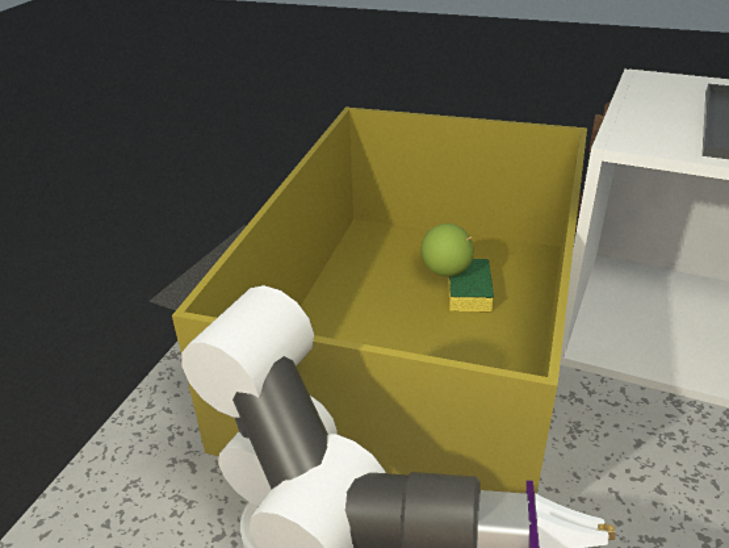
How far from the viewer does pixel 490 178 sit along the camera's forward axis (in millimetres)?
1194

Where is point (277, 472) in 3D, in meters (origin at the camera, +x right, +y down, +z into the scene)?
(-0.069, 0.159, 0.553)

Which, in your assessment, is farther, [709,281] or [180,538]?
[709,281]

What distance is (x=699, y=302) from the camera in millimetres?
1070

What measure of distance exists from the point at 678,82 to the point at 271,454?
762 mm

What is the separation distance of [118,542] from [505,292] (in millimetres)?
670

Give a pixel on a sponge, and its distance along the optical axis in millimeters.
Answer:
[472, 288], 1076 millimeters

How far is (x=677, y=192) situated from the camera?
1.072m

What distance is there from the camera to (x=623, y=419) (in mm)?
896

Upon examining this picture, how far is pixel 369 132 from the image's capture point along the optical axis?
3.974 ft

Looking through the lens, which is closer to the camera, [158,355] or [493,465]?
[493,465]

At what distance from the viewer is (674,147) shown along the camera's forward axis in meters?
0.795

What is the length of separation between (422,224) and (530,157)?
0.234m

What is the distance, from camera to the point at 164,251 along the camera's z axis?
2.657 metres

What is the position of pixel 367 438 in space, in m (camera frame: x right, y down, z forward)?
(0.003, 0.180, 0.759)

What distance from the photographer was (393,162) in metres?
1.231

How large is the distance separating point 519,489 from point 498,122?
622mm

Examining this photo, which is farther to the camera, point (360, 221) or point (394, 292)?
point (360, 221)
